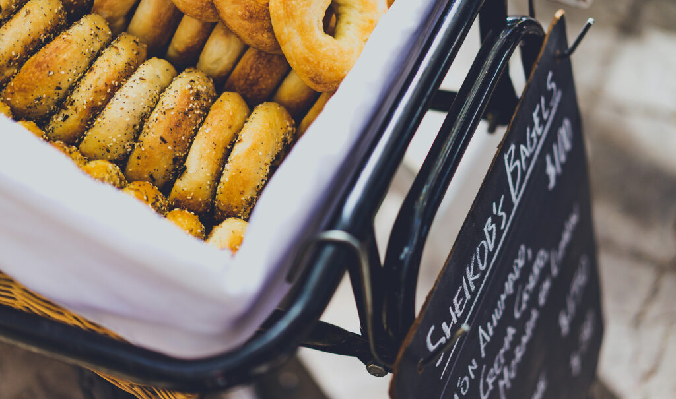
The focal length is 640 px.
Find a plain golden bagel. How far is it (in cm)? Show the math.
Pixel: (253, 159)
Endpoints: (222, 219), (280, 105)
Span in pixels = √((280 - 222)² + (219 - 105)²) = 128 px
Actual span ≈ 10.0 cm
Distance = focal length · actual span / span in pixels = 640 · 10.0 / 128 = 50.0 cm
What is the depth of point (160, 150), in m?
0.505
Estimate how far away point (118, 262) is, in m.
0.365
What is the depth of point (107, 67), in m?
0.522
